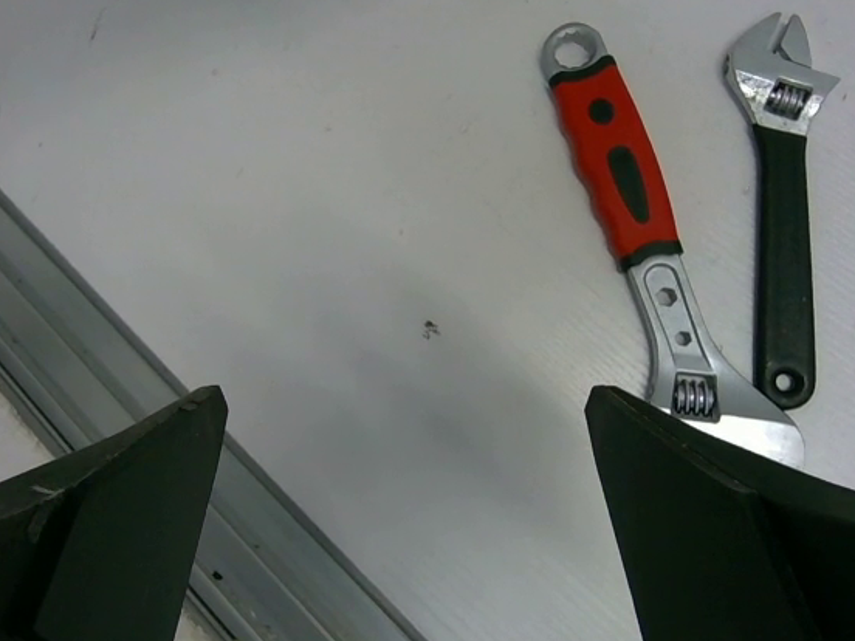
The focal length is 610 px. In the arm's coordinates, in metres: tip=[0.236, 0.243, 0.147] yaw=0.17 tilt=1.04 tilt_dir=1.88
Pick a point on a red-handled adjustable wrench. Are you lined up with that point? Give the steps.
Red-handled adjustable wrench: at (694, 386)
Going straight down, the gripper lands at: (479, 411)
Error right in the image ≈ 0.099 m
Error up in the image ≈ 0.009 m
Image right, in the arm's axes = (cos(yaw), sin(yaw)) = (cos(0.17), sin(0.17)) = (0.986, 0.169)
Image up, in the arm's axes = (-sin(yaw), cos(yaw)) = (-0.169, 0.986)
Move = error right * image right + error up * image up = 0.099 * (0.986, 0.169) + 0.009 * (-0.169, 0.986) = (0.096, 0.026) m
Goal = tip + move = (0.236, 0.243) + (0.096, 0.026) = (0.332, 0.269) m
Distance to move = sqrt(0.096^2 + 0.026^2) = 0.099 m
Lined up (within 0.02 m)? 0.099 >= 0.02, so no
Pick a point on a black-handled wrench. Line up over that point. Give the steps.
Black-handled wrench: at (773, 81)
Going straight down, the gripper lands at: (479, 411)
Error right in the image ≈ 0.148 m
Error up in the image ≈ 0.155 m
Image right, in the arm's axes = (cos(yaw), sin(yaw)) = (cos(0.17), sin(0.17)) = (0.986, 0.169)
Image up, in the arm's axes = (-sin(yaw), cos(yaw)) = (-0.169, 0.986)
Move = error right * image right + error up * image up = 0.148 * (0.986, 0.169) + 0.155 * (-0.169, 0.986) = (0.120, 0.178) m
Goal = tip + move = (0.236, 0.243) + (0.120, 0.178) = (0.356, 0.421) m
Distance to move = sqrt(0.120^2 + 0.178^2) = 0.215 m
Lined up before moving (within 0.02 m)? 0.215 >= 0.02, so no
